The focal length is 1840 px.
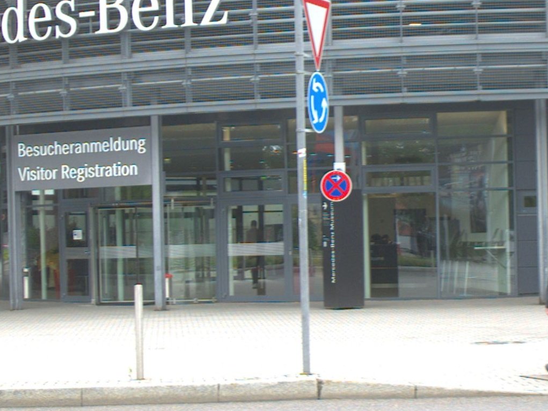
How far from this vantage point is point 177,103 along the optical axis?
3621cm

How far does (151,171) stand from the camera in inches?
1491

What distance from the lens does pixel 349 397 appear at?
16743 millimetres

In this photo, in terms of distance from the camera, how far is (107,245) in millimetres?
40519

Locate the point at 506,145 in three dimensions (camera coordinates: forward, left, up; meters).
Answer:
(40.74, -5.11, 1.33)

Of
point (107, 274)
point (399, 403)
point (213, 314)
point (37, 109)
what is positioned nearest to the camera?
point (399, 403)

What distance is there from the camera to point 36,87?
3826 cm

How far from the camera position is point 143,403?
16693 millimetres

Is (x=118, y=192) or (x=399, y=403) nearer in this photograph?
(x=399, y=403)

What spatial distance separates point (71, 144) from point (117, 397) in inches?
899

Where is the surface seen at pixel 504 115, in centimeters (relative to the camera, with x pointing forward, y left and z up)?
(3992, -496, 193)

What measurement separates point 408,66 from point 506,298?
18.0ft

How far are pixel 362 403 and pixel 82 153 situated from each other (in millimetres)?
23067

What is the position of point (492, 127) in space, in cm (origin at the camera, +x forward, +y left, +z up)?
(4034, -477, 168)

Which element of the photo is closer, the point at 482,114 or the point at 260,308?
the point at 260,308

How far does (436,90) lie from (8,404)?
1931 centimetres

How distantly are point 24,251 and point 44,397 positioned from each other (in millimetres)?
23146

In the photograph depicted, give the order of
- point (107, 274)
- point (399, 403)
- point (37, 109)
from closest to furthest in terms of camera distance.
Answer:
point (399, 403)
point (37, 109)
point (107, 274)

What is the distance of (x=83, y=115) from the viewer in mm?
37170

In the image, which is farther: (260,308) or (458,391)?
(260,308)

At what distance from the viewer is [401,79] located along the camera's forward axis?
115 feet

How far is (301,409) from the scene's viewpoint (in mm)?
16208

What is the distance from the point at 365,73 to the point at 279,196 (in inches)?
199
